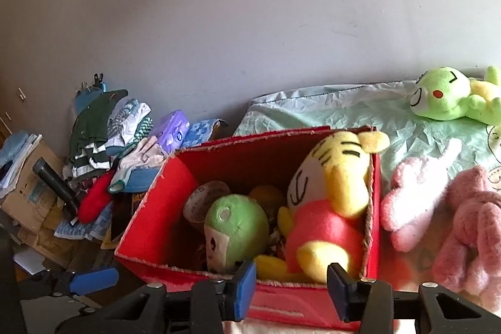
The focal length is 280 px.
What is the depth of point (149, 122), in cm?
79.9
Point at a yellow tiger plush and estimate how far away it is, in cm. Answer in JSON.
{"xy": [330, 202], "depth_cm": 24.5}
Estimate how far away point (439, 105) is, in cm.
39.9
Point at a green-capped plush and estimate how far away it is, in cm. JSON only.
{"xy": [232, 225], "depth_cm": 29.0}
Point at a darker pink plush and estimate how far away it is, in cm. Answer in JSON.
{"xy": [485, 232], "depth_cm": 22.3}
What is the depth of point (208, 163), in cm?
40.3
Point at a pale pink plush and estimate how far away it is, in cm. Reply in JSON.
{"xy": [417, 194], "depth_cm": 29.2}
